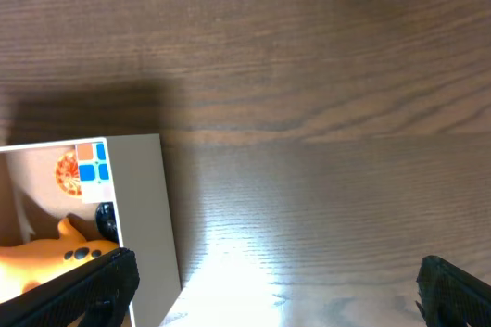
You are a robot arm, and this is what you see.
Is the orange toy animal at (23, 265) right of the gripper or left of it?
Left.
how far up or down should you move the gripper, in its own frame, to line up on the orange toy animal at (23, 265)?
13.9 cm down.
